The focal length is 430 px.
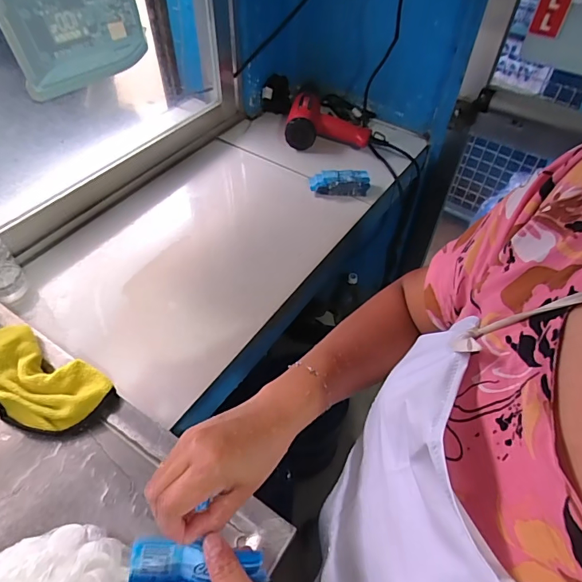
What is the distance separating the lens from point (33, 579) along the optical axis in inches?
14.45

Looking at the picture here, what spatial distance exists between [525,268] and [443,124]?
0.814 metres

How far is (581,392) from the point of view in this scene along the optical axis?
21.2 cm

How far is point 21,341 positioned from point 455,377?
1.849 feet

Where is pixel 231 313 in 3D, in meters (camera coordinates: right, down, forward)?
(-0.098, 0.037, 0.703)

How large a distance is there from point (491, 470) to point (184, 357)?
0.487 metres

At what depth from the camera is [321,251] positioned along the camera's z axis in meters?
0.803

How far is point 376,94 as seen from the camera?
1007 millimetres

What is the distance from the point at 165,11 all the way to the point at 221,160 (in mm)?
372

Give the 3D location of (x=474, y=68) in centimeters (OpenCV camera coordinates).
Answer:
(35.6, -43.1, 82.5)

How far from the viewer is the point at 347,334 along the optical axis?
429 mm

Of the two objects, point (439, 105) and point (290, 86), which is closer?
point (439, 105)

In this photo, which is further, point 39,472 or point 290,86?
point 290,86

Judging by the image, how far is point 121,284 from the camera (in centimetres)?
73.9

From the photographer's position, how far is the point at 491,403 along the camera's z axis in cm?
25.1

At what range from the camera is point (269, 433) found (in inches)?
13.55

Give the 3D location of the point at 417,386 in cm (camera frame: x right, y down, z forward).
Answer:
(8.8, 6.6, 29.6)

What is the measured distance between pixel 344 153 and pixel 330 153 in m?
0.033

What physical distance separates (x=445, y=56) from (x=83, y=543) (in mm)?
1014

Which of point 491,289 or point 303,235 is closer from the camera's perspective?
point 491,289

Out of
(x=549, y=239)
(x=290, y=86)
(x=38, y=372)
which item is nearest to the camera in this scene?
(x=549, y=239)

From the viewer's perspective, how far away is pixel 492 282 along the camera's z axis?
0.938ft

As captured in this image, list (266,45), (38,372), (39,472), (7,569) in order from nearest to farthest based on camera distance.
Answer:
(7,569) < (39,472) < (38,372) < (266,45)
